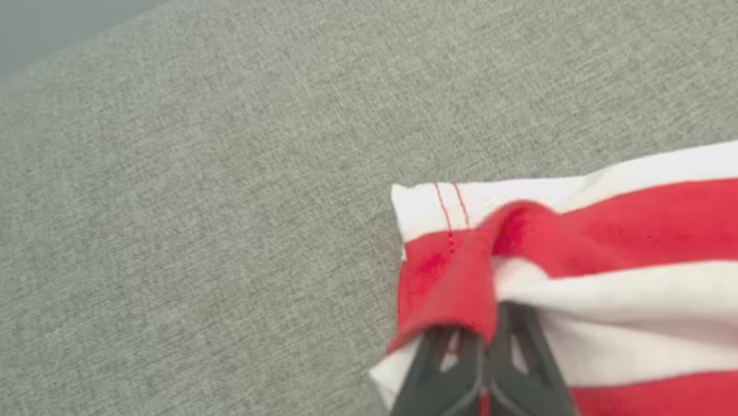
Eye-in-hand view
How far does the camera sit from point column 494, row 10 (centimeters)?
20.4 centimeters
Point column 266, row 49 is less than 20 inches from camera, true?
yes
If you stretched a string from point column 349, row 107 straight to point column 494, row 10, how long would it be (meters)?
0.060 meters
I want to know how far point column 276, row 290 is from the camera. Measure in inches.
6.6 inches
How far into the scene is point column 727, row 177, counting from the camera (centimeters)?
14.6 centimeters
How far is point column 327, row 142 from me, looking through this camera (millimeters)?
190 millimeters
